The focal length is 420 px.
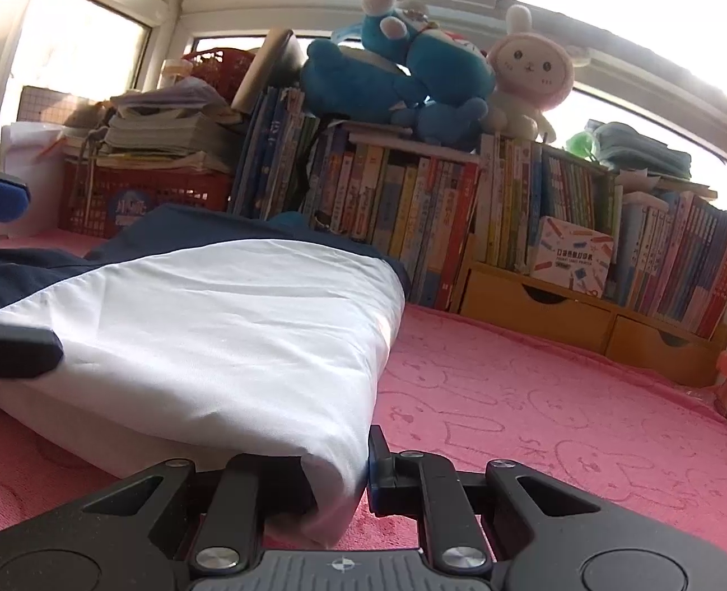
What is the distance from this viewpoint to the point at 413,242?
2.062 feet

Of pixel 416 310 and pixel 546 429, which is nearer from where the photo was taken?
pixel 546 429

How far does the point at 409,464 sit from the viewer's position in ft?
0.323

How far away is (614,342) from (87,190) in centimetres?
88.8

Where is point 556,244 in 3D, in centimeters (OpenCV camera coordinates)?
(27.8, -7.8, 56.1)

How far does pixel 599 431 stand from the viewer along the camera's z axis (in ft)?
0.984

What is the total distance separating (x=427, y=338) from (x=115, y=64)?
0.854m

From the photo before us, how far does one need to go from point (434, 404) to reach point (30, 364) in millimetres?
254

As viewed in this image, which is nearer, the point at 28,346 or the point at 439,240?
the point at 28,346

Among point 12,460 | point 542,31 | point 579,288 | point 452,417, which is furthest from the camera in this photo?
point 542,31

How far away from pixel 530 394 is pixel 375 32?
0.567 metres

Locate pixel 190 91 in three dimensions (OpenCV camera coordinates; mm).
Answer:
(-250, -309, 535)

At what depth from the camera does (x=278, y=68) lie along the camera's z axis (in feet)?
1.915

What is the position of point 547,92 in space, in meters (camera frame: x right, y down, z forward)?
(0.315, -0.352, 0.611)

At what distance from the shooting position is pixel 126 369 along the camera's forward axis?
0.106 meters

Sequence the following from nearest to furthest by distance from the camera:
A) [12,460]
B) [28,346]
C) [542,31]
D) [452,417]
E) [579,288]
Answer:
1. [28,346]
2. [12,460]
3. [452,417]
4. [579,288]
5. [542,31]

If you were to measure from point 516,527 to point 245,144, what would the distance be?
0.620m

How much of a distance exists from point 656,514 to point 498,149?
1.836 feet

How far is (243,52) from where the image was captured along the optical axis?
1.954 feet

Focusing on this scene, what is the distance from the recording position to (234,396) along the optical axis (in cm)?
10.9

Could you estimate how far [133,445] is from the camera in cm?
11.0

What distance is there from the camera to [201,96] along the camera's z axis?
0.548 meters

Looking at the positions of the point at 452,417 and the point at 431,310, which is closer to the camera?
the point at 452,417
